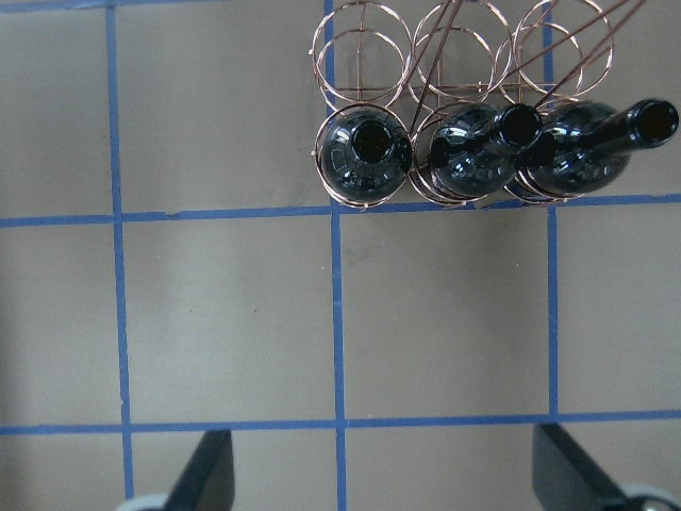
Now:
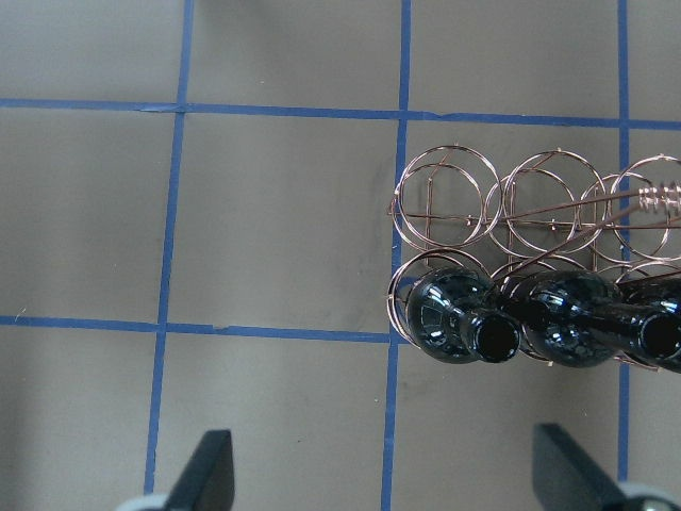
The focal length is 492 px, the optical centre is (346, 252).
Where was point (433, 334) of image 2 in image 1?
[346, 175]
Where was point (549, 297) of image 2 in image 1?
[449, 130]
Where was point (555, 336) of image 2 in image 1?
[458, 168]
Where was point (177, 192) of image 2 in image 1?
[116, 86]
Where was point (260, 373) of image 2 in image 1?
[213, 252]
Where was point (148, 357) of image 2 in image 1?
[108, 246]
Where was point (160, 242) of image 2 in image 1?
[105, 137]
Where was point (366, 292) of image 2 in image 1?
[306, 168]
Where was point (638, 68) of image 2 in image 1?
out of view
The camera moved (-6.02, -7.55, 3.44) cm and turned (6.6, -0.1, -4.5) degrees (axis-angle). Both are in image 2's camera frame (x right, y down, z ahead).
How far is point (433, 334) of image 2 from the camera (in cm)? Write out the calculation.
Same point in image 1: (346, 175)
Lens distortion: small
With the camera's turn undone = (346, 175) rotated by (-6.6, 0.1, 4.5) degrees = (351, 232)
Parallax in y = 232 - 334 = -102 px
Pixels from centre = 232 - 252 = -20 px
Depth = (focal length * move down - pixels from centre * move ahead) / parallax = (492 * (-7.55) - (-20) * 3.44) / (-102) = (-3714.6 - (-68.8)) / (-102) = -3645.8 / (-102) = 35.7 cm
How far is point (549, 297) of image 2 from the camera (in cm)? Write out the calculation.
Same point in image 1: (449, 130)
Lens distortion: small
With the camera's turn undone = (449, 130) rotated by (-6.6, 0.1, 4.5) degrees = (455, 197)
Parallax in y = 197 - 297 = -100 px
Pixels from centre = 197 - 252 = -55 px
Depth = (focal length * move down - pixels from centre * move ahead) / parallax = (492 * (-7.55) - (-55) * 3.44) / (-100) = (-3714.6 - (-189.2)) / (-100) = -3525.4 / (-100) = 35.3 cm
